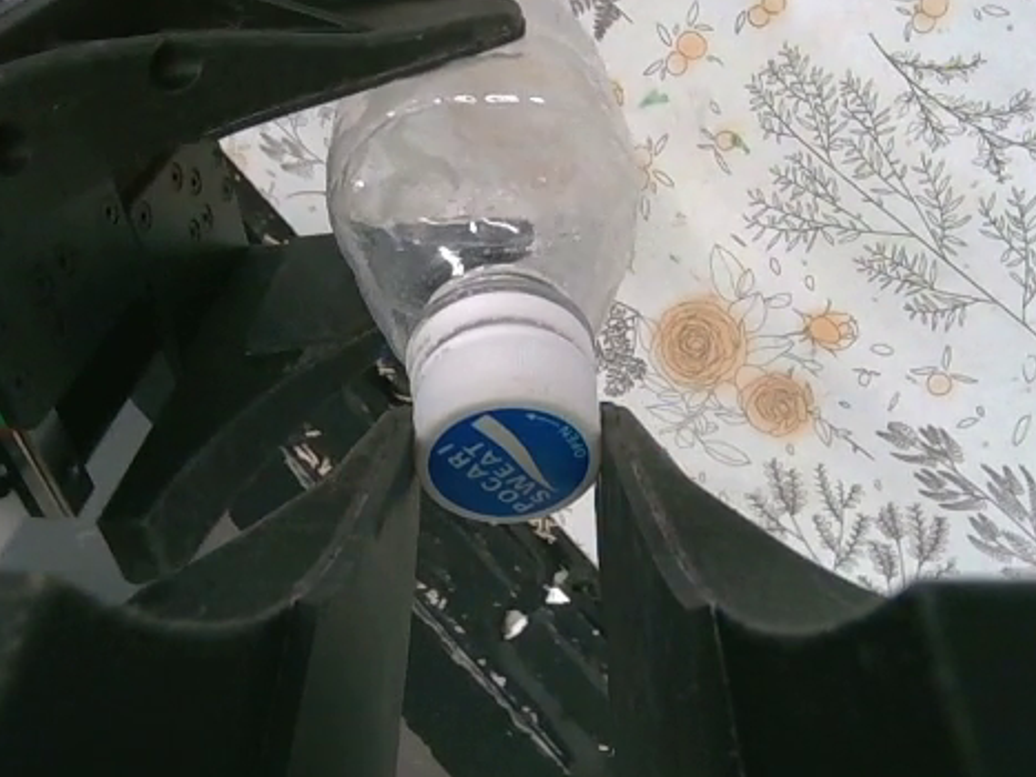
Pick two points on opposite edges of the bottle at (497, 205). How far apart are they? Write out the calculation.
Actual size ≈ 6.3 cm
Endpoints: (345, 258), (634, 158)
Size in pixels = √((634 - 345)² + (258 - 158)²) = 306 px
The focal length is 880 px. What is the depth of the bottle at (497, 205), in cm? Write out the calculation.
Distance = focal length × actual size / size in pixels = 880 × 6.3 / 306 = 18.1 cm
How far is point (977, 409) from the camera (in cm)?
34.7
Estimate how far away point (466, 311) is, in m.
0.141
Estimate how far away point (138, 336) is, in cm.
19.2
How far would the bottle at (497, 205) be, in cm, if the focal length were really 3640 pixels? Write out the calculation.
Distance = focal length × actual size / size in pixels = 3640 × 6.3 / 306 = 74.9 cm
